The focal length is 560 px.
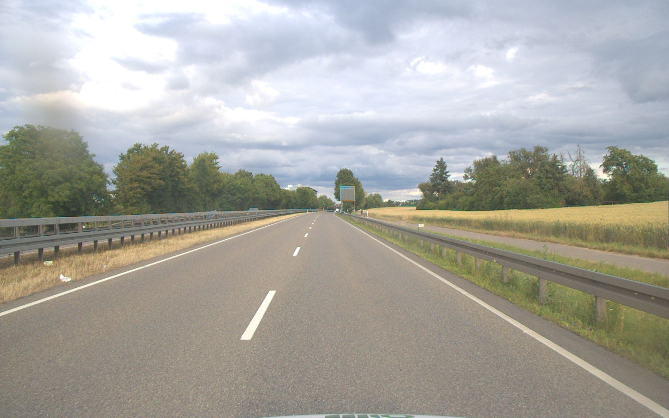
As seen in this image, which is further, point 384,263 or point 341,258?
point 341,258

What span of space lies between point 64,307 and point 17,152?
5545cm

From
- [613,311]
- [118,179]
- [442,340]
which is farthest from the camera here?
[118,179]

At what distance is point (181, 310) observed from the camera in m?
8.42

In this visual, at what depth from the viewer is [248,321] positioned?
7728 millimetres

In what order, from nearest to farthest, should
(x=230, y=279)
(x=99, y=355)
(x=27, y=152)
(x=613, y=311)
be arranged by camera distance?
(x=99, y=355) < (x=613, y=311) < (x=230, y=279) < (x=27, y=152)

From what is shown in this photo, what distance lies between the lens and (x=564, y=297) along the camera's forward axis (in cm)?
925

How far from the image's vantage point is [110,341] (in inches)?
254

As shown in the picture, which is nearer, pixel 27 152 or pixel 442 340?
pixel 442 340

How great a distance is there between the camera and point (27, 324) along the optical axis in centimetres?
729

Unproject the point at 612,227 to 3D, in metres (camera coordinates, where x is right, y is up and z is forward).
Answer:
(11.69, -0.89, 24.11)

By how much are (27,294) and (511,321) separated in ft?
26.2

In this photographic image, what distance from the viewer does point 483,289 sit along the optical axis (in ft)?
35.2

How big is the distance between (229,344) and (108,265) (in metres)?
9.56

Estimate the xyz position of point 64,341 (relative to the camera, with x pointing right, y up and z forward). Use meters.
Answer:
(-3.17, -1.49, 6.47)

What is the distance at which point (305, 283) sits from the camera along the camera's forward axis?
11495 millimetres

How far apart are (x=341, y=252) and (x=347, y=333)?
42.3 ft

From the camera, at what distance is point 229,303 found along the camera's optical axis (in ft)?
29.7

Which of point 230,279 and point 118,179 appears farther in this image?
point 118,179

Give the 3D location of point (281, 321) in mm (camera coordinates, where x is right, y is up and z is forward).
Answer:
(-805, -1511, 7695)

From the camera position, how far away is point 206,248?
20750 mm

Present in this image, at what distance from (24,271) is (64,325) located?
7386mm

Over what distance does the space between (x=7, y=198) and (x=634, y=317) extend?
2410 inches
